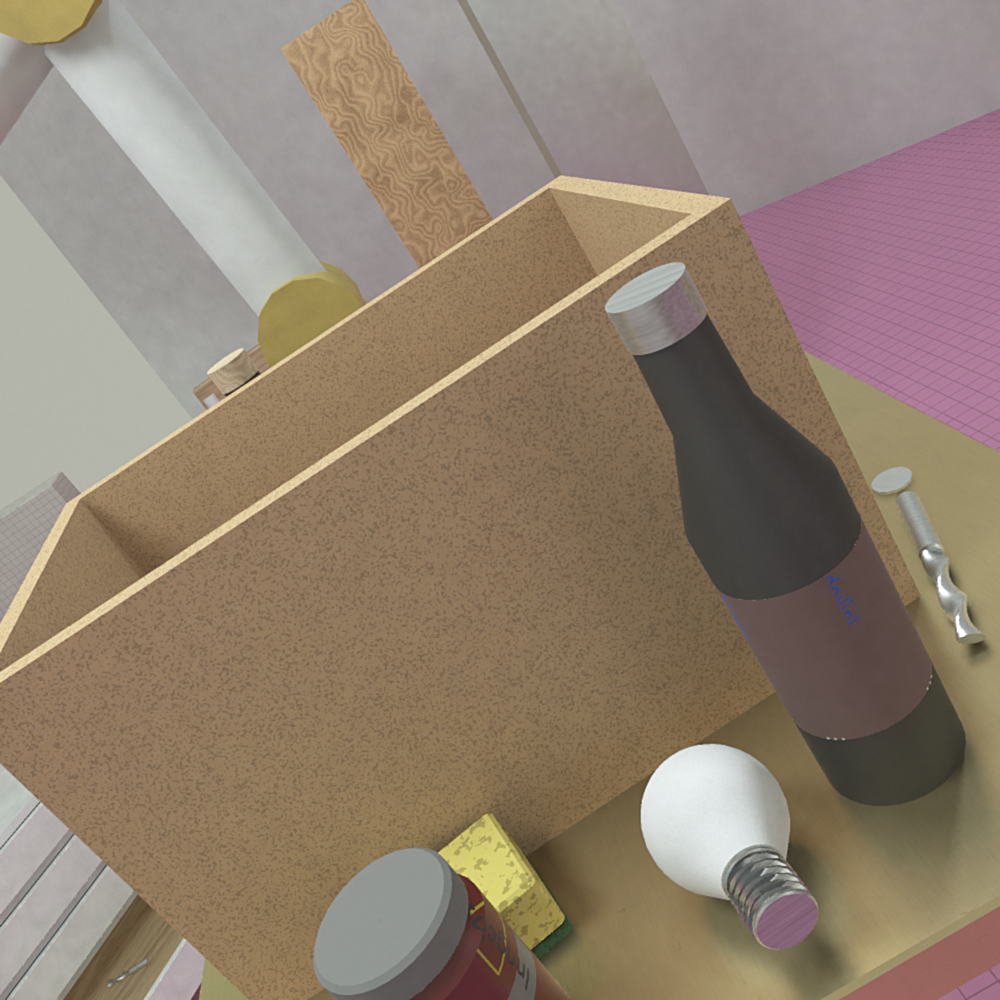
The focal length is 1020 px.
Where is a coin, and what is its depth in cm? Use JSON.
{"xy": [892, 481], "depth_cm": 58.1}
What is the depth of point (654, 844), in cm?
40.2
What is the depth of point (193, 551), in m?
0.417
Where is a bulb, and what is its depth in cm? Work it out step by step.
Pixel: (728, 839)
Edge pixels: (693, 746), (747, 926)
Span in pixels = √((747 - 693)² + (926 - 746)²) = 188 px
Physical span ≈ 7.1 cm
Distance = focal length × physical span / span in pixels = 1020 × 7.1 / 188 = 38.5 cm
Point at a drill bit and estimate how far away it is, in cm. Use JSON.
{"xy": [937, 566], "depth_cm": 49.4}
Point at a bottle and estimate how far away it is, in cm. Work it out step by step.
Pixel: (791, 558)
Edge pixels: (710, 577), (850, 496)
Span in pixels = √((850 - 710)² + (577 - 496)²) = 162 px
Physical span ≈ 5.8 cm
Distance = focal length × physical span / span in pixels = 1020 × 5.8 / 162 = 36.5 cm
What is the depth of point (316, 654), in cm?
44.0
